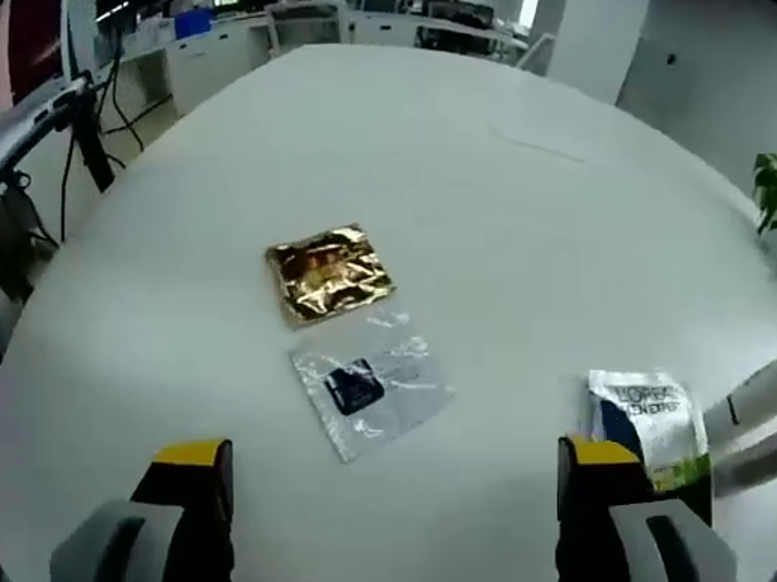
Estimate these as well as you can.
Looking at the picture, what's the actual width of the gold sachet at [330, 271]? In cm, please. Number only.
6.2

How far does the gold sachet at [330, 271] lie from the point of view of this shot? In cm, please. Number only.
18.6

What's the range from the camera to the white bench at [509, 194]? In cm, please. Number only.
25.6

